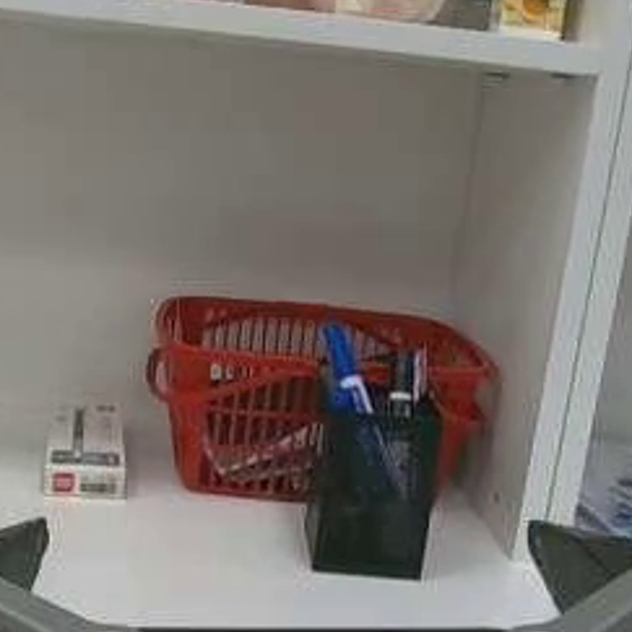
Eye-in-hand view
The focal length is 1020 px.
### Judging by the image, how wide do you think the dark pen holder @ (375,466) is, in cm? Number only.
7.6

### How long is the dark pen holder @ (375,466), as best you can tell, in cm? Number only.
11.4

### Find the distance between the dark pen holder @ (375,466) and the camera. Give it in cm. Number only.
63.9

